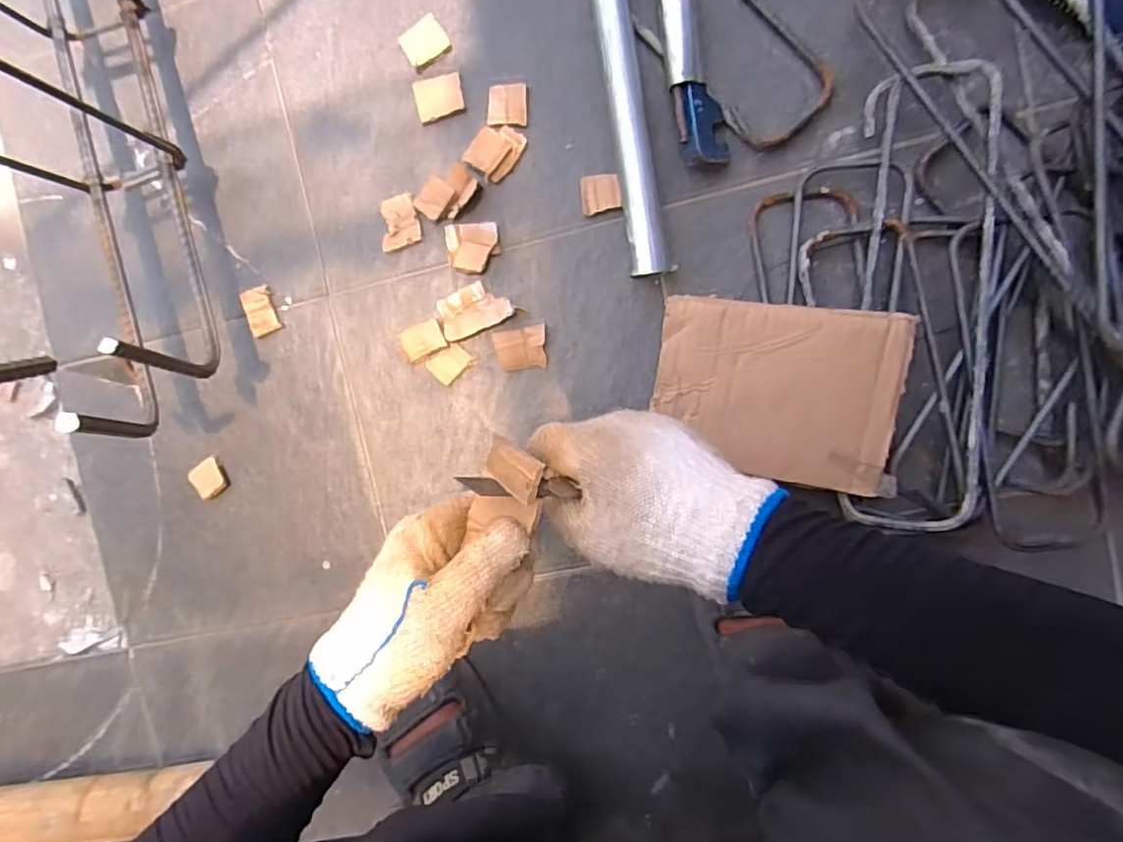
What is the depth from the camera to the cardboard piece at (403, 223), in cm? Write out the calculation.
Edges: (400, 194), (400, 251)
Actual size across the line of sight ≈ 5.2 cm
Apparent size = 251 - 194 = 57 px
Focal length ≈ 590 px
Depth = focal length × actual size / apparent size = 590 × 5.2 / 57 = 53.8 cm
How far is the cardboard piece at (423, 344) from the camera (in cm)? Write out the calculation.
Edges: (401, 351), (442, 330)
Actual size across the line of sight ≈ 4.2 cm
Apparent size = √((442 - 401)² + (351 - 330)²) = 46 px
Depth = focal length × actual size / apparent size = 590 × 4.2 / 46 = 53.9 cm
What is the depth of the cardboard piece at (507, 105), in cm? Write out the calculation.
Edges: (507, 83), (507, 126)
Actual size across the line of sight ≈ 3.7 cm
Apparent size = 126 - 83 = 43 px
Depth = focal length × actual size / apparent size = 590 × 3.7 / 43 = 50.8 cm
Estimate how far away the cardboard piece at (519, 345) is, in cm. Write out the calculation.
Edges: (491, 342), (545, 342)
Actual size across the line of sight ≈ 4.9 cm
Apparent size = 545 - 491 = 54 px
Depth = focal length × actual size / apparent size = 590 × 4.9 / 54 = 53.5 cm
